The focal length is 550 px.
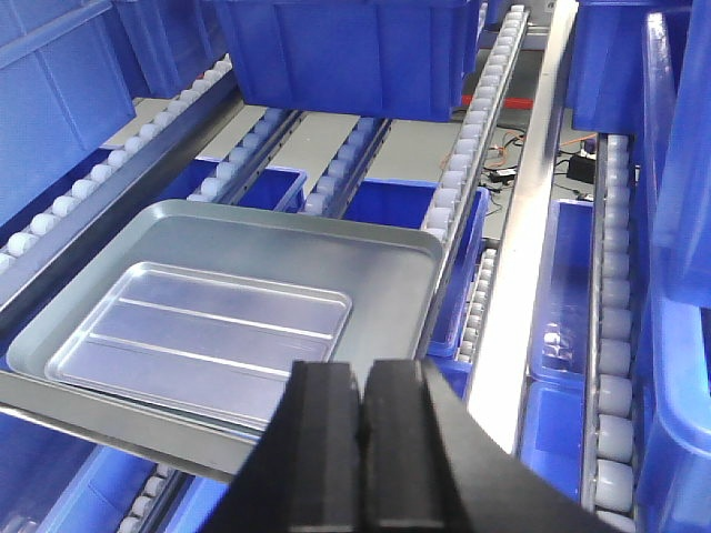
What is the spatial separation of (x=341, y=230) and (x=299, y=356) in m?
0.158

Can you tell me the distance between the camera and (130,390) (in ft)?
1.287

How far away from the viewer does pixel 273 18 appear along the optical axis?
0.676 metres

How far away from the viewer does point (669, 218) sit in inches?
10.43

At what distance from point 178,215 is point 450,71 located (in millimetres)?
361

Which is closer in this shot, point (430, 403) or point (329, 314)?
point (430, 403)

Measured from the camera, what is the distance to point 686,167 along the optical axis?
0.244 metres

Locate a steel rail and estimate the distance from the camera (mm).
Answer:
(533,222), 548 mm

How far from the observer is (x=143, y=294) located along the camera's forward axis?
1.611 feet

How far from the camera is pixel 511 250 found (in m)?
0.532

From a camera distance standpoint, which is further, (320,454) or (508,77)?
(508,77)

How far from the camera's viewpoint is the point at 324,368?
10.8 centimetres

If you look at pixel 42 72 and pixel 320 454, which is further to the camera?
pixel 42 72

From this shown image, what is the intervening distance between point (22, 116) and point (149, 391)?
0.390m

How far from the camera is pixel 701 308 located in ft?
0.889

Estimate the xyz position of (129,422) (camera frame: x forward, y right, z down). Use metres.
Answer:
(0.361, -0.146, 0.114)

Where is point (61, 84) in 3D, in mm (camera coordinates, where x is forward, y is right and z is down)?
(644, -339, -189)

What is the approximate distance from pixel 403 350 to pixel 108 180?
36.5cm
